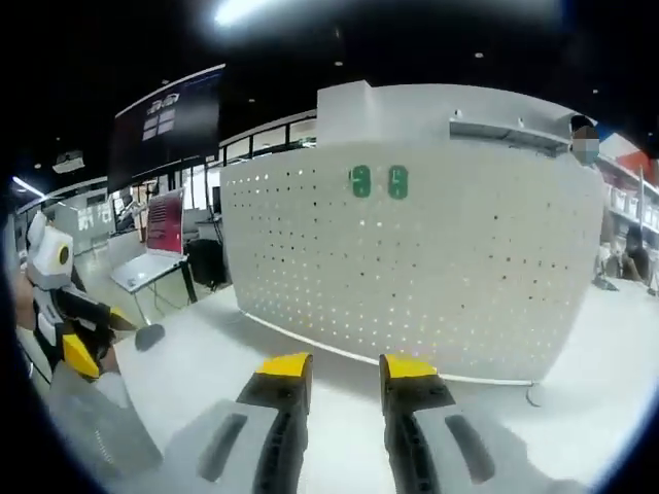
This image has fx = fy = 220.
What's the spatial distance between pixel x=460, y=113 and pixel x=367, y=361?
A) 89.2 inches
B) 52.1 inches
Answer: A)
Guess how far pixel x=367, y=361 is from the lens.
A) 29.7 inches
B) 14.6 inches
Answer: B)
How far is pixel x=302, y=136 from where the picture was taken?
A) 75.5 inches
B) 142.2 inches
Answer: B)
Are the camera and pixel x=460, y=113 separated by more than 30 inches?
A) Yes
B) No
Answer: A)
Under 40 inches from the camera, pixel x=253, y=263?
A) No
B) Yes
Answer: B)
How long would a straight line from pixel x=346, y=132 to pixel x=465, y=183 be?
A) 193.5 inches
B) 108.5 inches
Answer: B)
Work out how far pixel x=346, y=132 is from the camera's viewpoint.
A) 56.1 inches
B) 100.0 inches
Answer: B)
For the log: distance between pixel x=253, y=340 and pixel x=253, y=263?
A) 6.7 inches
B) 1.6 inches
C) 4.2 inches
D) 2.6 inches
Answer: A)
